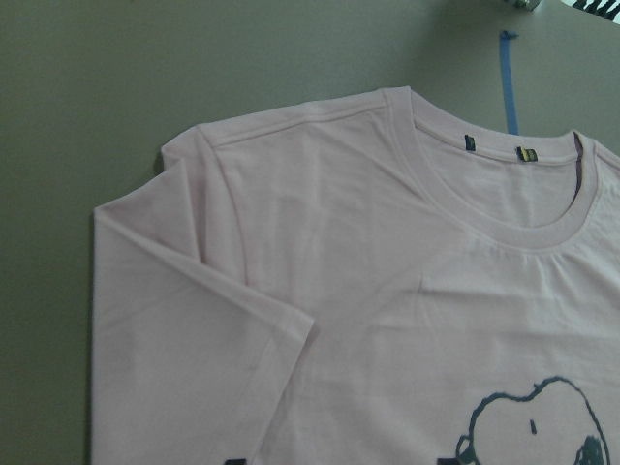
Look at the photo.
From the camera's point of view, which is nearer: the surface at [247, 261] or the surface at [268, 41]?
Answer:
the surface at [247, 261]
If I'm looking through this camera, how far away is the surface at [471, 170]?
Answer:
323 mm
What's the depth to the surface at [414, 356]?
Answer:
269 mm
What's the depth to the surface at [37, 81]?
Answer:
235 mm
